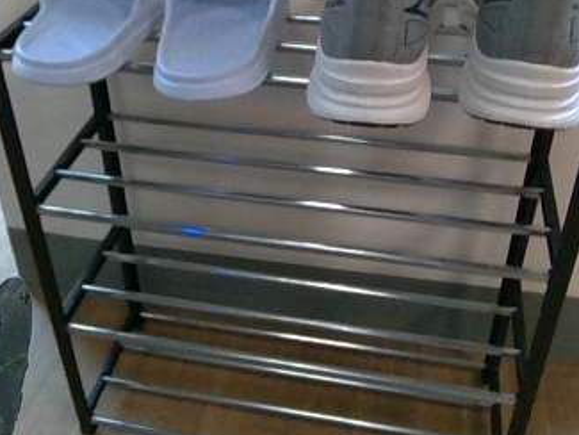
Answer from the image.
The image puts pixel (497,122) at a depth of 18 inches.
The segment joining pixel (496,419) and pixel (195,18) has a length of 24 inches.
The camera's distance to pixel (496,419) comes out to 34 inches.
